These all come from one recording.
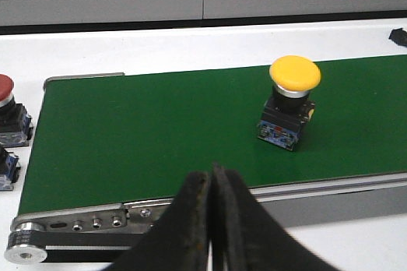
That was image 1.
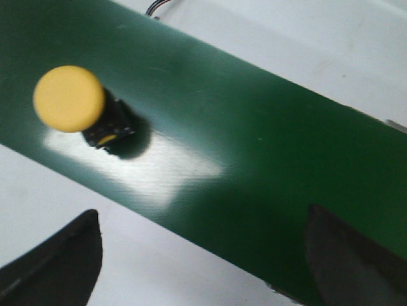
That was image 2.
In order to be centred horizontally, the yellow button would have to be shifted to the right.
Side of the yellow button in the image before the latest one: right.
